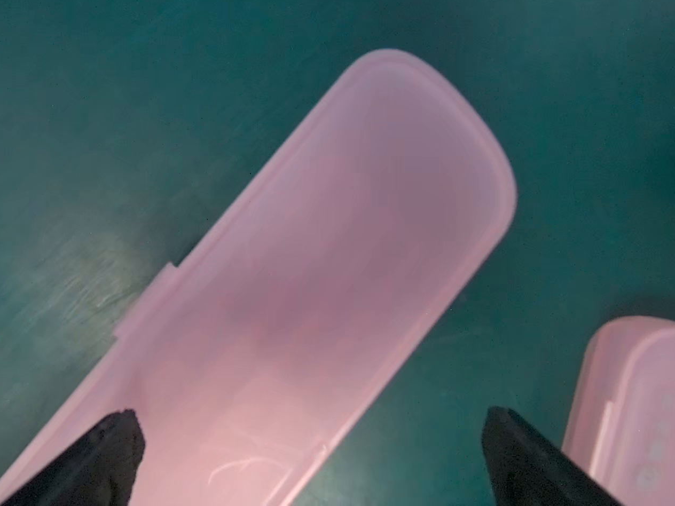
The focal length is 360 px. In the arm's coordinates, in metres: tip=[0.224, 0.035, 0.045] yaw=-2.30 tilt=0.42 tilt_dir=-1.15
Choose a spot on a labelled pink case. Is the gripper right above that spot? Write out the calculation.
Labelled pink case: pixel (267, 335)
Going straight down, the gripper lands at: (296, 359)
Offset right in the picture ≈ -0.010 m
Offset up in the picture ≈ 0.008 m
Picture right, in the arm's axes = (cos(yaw), sin(yaw)) = (cos(-2.30), sin(-2.30)) = (-0.666, -0.746)
Picture up, in the arm's axes = (-sin(yaw), cos(yaw)) = (0.746, -0.666)
Move = offset right * picture right + offset up * picture up = -0.010 * (-0.666, -0.746) + 0.008 * (0.746, -0.666) = (0.013, 0.002) m
New position = tip + move = (0.224, 0.035) + (0.013, 0.002) = (0.237, 0.037) m
Distance to move = sqrt(0.013^2 + 0.002^2) = 0.013 m
Lined up (within 0.02 m)? 0.013 < 0.02, so yes
